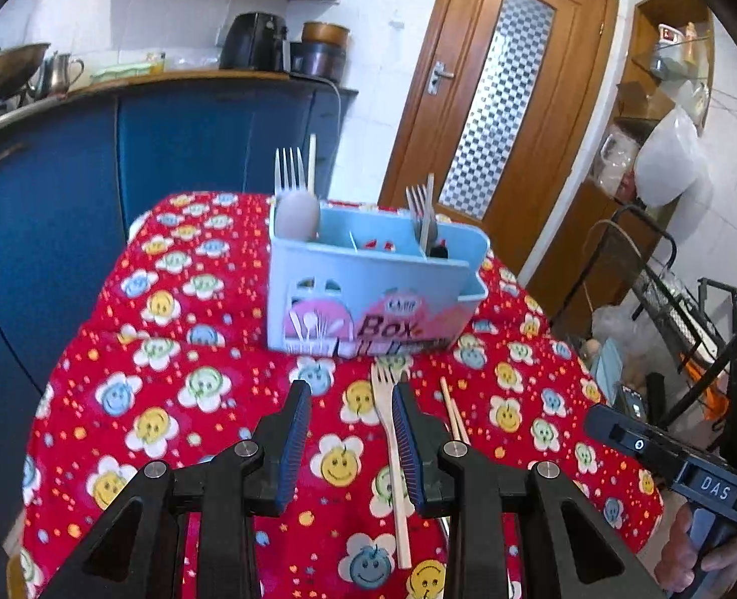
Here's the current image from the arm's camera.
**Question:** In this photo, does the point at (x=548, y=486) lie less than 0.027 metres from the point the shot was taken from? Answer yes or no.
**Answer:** No.

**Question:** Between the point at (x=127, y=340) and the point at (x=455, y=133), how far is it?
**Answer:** It's about 1532 millimetres.

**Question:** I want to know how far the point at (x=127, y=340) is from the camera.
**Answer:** Roughly 208 millimetres from the viewpoint.

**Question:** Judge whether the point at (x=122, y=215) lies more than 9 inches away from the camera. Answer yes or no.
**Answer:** Yes.

